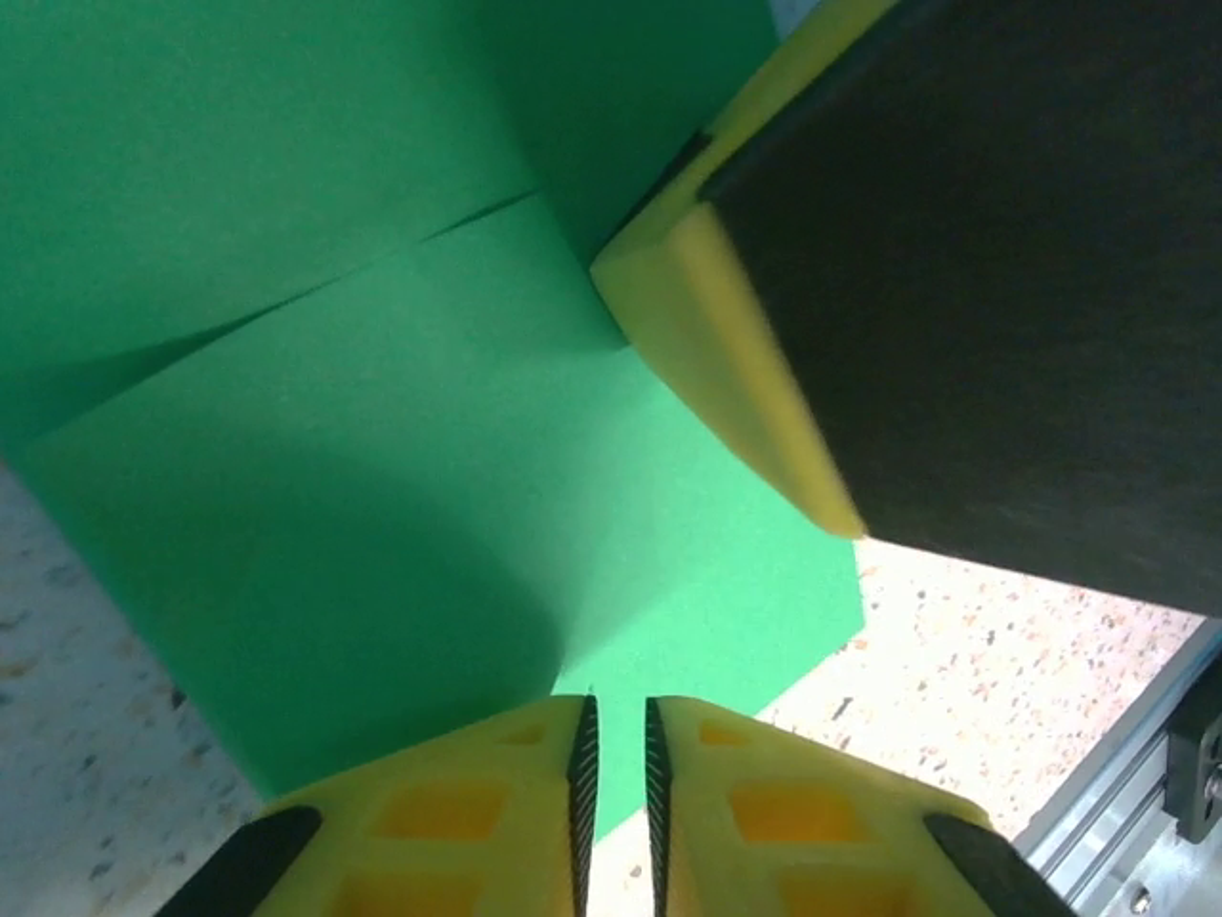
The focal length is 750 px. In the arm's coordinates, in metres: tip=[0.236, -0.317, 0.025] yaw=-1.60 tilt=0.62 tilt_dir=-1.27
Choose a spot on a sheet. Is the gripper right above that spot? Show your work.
Sheet: pixel (382, 459)
Where the gripper would land: (571, 683)
Error right in the picture ≈ -0.022 m
Error up in the picture ≈ 0.036 m
Picture right, in the arm's axes = (cos(yaw), sin(yaw)) = (cos(-1.60), sin(-1.60)) = (-0.029, -1.000)
Picture up, in the arm's axes = (-sin(yaw), cos(yaw)) = (1.000, -0.029)
Move = error right × picture right + error up × picture up = -0.022 × (-0.029, -1.000) + 0.036 × (1.000, -0.029) = (0.037, 0.021) m
Target = tip + move = (0.236, -0.317) + (0.037, 0.021) = (0.273, -0.296) m
Length of the move = √(0.037² + 0.021²) = 0.043 m
Lined up (within 0.02 m)? 0.043 ≥ 0.02, so no
